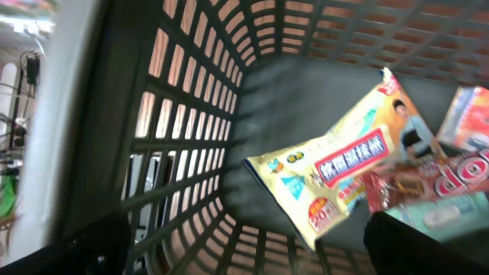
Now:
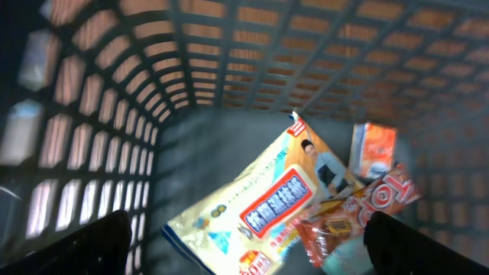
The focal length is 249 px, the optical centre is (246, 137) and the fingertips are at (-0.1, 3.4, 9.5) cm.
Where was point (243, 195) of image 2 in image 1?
[325, 146]
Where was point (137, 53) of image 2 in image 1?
out of view
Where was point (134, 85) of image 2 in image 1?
[232, 26]
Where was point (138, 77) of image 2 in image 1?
[236, 18]
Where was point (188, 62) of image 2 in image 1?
[284, 4]
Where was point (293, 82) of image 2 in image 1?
[392, 31]
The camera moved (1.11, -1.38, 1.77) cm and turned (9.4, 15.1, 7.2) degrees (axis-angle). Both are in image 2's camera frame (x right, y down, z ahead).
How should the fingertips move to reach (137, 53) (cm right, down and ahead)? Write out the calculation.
Match in image 1: out of view, so can't triangulate
Estimated depth: about 18.7 cm
Right of the camera = (x - centre x) * depth / focal length = (137 - 246) * 18.7 / 249 = -8.2 cm
Down from the camera = (y - centre y) * depth / focal length = (53 - 137) * 18.7 / 249 = -6.3 cm
From the fingertips = (right, down, depth) - fingertips = (-8.2, -6.3, 18.7) - (-0.1, 3.4, 9.5) = (-8.1, -9.7, 9.2) cm
Would closing now pinch that exact spot? no
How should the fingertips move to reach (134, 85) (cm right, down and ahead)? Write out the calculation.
Match in image 1: (232, 26)
Lens distortion: small
With the camera's turn undone = (232, 26) rotated by (-9.4, -15.1, -7.2) degrees = (155, 74)
Disparity in x = 155 - 134 = 21 px
Pixels from centre = 155 - 246 = -91 px
Depth = (focal length * move right - pixels from centre * move ahead) / disparity = (249 * 1.11 - (-91) * 1.77) / 21 = (276.39 - (-161.07)) / 21 = 437.46 / 21 = 20.8 cm
Right of the camera = (x - centre x) * depth / focal length = (134 - 246) * 20.8 / 249 = -9.4 cm
Down from the camera = (y - centre y) * depth / focal length = (85 - 137) * 20.8 / 249 = -4.3 cm
From the fingertips = (right, down, depth) - fingertips = (-9.4, -4.3, 20.8) - (-0.1, 3.4, 9.5) = (-9.3, -7.7, 11.3) cm
Would closing now pinch that exact spot? no
